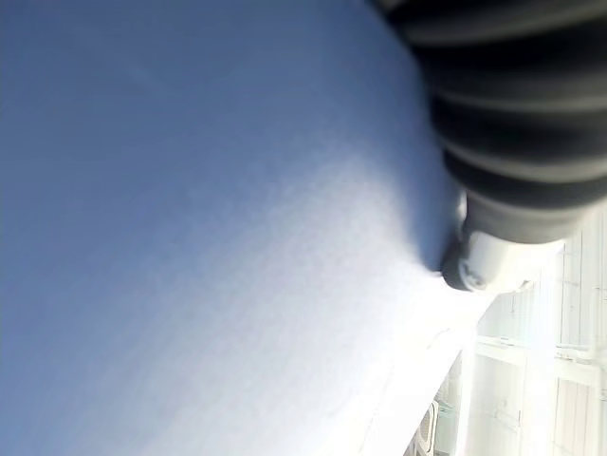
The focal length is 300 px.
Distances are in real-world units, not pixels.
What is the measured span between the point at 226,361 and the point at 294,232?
4.3 cm

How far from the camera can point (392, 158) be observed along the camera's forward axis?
0.301 feet

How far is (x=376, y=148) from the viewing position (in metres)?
0.091

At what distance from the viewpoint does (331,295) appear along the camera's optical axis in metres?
0.107

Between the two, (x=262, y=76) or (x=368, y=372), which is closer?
(x=262, y=76)

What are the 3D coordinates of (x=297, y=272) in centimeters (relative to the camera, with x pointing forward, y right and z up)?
(9.6, -0.4, -0.9)

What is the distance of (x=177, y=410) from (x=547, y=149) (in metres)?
0.112

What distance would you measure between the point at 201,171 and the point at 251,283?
0.035m

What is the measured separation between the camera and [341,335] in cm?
11.2

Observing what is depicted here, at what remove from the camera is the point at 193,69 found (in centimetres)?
6.5

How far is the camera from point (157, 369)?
0.203ft

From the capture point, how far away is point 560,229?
0.078 meters

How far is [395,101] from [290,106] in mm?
28

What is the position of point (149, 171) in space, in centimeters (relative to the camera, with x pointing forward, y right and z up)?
(6.5, -3.5, 1.6)

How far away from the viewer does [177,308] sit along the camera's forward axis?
0.071 m

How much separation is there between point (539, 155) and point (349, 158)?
4.6 centimetres

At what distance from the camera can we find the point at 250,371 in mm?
95

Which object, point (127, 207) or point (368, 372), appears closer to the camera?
point (127, 207)

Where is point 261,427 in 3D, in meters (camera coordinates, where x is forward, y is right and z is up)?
(0.104, -0.017, -0.063)

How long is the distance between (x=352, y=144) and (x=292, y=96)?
0.90 inches
